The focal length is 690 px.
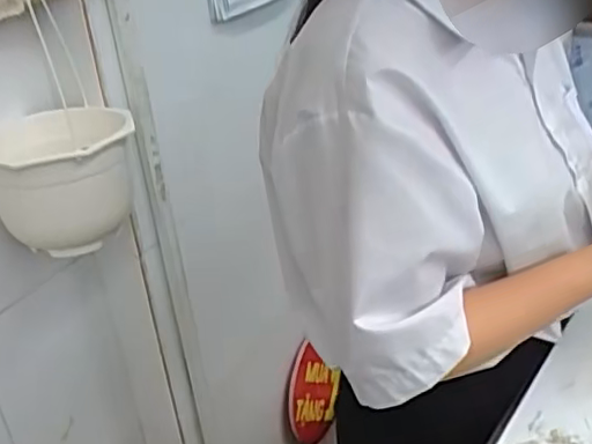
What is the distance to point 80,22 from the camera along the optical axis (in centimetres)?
115.7

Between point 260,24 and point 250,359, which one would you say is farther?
point 250,359

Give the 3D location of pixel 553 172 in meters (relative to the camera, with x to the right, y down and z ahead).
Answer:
(0.238, -0.046, 0.657)

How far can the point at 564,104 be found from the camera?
2.302ft

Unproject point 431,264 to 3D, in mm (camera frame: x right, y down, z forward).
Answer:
(102, 32, 530)

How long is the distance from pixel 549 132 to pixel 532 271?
13.6 cm

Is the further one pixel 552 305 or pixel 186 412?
pixel 186 412

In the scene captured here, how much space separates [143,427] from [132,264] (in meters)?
0.41

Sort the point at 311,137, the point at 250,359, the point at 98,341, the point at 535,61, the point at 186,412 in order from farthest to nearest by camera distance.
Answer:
the point at 250,359, the point at 186,412, the point at 98,341, the point at 535,61, the point at 311,137

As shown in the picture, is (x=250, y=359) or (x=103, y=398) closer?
(x=103, y=398)

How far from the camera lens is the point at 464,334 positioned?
1.821 feet

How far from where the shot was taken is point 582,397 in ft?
2.11

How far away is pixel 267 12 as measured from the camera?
1499 millimetres

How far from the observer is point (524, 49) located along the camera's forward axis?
2.093 ft

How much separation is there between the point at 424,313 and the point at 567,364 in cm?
23.7

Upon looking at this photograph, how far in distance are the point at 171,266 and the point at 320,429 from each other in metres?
0.74

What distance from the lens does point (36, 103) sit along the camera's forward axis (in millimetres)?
1049

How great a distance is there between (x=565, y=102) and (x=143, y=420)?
956mm

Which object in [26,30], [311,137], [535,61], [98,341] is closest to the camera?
[311,137]

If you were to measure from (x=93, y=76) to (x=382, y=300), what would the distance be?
793 mm

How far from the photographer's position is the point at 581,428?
60.2 centimetres

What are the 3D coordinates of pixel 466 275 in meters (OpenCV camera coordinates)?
(0.146, 0.046, 0.603)

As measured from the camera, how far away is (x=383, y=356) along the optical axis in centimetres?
54.6
